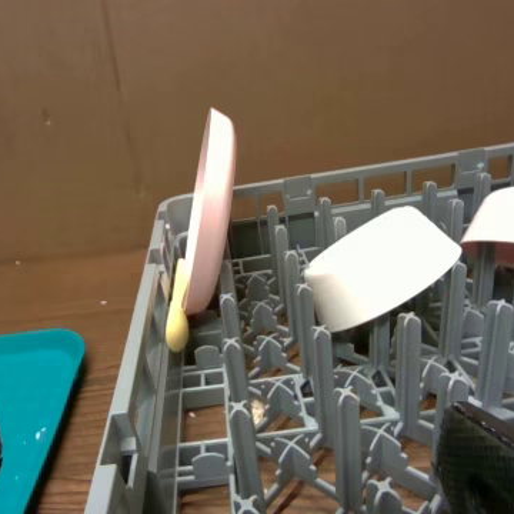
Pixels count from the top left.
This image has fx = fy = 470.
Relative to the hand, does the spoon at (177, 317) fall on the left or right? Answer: left
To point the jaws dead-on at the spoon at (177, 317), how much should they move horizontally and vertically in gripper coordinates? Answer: 31 millimetres to the left; 117 millimetres down
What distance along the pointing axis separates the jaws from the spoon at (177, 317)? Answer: about 226 millimetres
